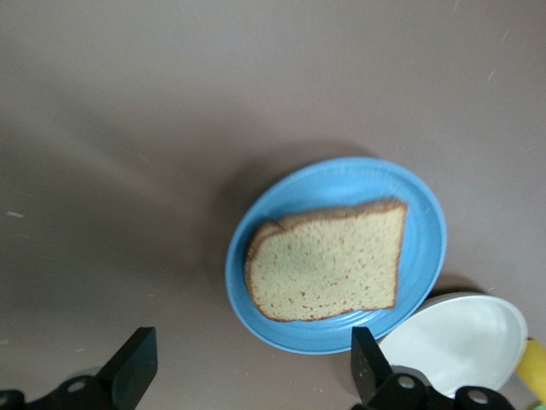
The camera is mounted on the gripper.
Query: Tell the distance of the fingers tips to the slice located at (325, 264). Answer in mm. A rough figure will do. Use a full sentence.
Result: The straight-line distance between the gripper tips and the slice located at (325, 264) is 113 millimetres.
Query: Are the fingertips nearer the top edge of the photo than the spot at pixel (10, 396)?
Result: Yes.
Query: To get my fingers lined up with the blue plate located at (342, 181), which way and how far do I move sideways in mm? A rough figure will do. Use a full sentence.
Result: The arm's lateral step to align the jaws with the blue plate located at (342, 181) is 61 millimetres to the right.
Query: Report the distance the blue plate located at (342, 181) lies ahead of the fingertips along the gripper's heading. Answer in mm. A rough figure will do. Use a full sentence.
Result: Counting only the direction the gripper points, the blue plate located at (342, 181) is ahead of the jaw tips by 94 millimetres.
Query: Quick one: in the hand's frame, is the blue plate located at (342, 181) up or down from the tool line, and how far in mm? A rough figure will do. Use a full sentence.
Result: According to the wrist camera, the blue plate located at (342, 181) sits relative to the claw's center line at 75 millimetres up.
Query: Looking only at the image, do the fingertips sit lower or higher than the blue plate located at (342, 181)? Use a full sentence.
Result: In the image, the fingertips appear lower than the blue plate located at (342, 181).
